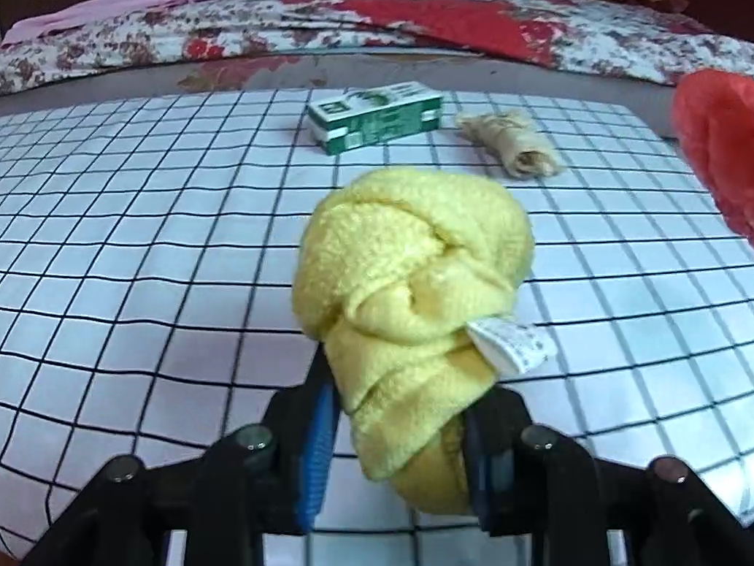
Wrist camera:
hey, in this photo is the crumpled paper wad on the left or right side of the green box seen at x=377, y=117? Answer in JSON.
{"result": "right"}
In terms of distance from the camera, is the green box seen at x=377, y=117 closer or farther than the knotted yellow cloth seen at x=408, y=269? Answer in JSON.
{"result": "farther"}
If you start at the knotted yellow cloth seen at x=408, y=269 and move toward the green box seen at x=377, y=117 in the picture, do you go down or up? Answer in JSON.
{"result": "up"}
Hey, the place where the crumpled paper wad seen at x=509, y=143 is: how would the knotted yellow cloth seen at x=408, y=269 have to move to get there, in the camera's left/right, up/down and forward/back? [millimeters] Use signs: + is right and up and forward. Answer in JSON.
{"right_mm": 99, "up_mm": 91, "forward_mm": 281}
